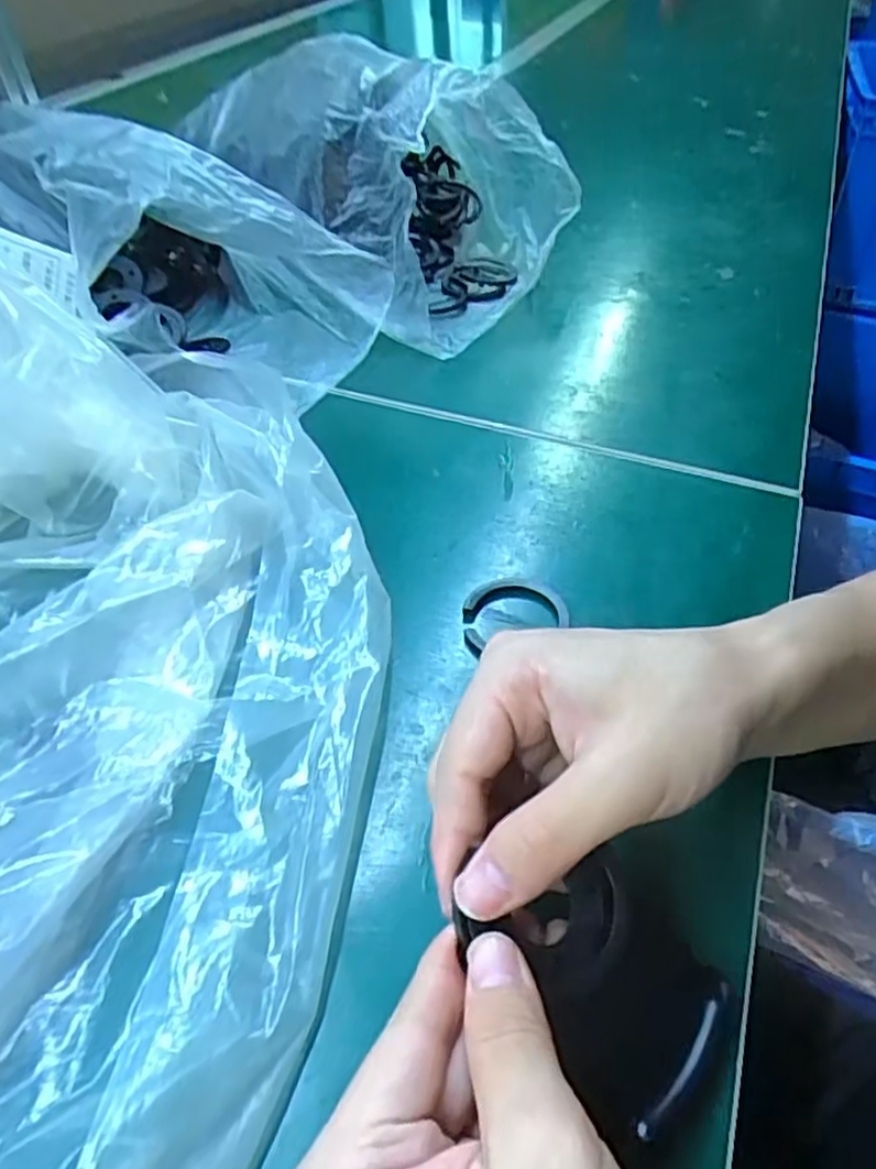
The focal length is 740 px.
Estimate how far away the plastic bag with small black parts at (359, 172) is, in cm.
55.9
